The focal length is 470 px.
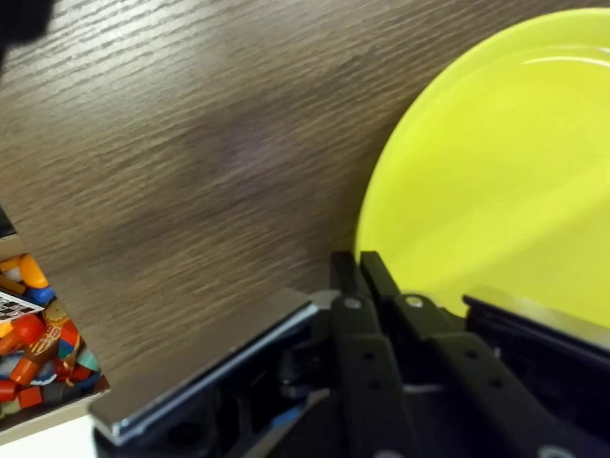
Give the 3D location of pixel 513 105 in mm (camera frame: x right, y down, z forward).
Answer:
(82, -48, 188)

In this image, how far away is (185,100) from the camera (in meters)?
0.17

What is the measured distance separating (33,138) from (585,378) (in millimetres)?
183

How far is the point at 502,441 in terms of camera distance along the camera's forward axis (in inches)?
2.96

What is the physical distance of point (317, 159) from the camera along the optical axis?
0.18m

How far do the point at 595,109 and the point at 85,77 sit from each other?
198mm

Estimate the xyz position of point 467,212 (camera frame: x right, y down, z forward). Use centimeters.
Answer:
(6.7, -0.7, 19.5)

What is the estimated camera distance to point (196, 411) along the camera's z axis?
0.09 m

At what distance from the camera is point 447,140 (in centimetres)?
18.6

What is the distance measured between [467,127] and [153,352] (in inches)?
6.10

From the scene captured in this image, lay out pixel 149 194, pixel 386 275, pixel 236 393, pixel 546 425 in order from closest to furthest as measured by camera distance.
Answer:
pixel 546 425, pixel 236 393, pixel 386 275, pixel 149 194

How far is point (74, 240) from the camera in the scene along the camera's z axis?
174 mm

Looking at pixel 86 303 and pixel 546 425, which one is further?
pixel 86 303

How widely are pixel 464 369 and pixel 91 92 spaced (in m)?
0.15

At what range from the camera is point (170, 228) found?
179mm

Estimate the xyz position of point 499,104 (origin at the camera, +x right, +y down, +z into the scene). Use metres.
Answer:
(0.076, -0.049, 0.187)

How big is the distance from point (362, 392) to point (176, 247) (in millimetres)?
116

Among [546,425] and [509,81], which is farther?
[509,81]

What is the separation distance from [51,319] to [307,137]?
2.380 feet

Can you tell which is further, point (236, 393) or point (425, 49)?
point (425, 49)

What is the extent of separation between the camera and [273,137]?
17.8cm

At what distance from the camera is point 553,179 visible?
0.20 meters

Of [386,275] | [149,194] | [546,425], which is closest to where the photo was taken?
[546,425]
